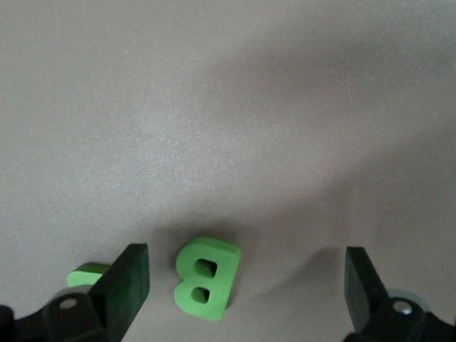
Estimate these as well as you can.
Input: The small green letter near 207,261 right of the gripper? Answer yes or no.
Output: No
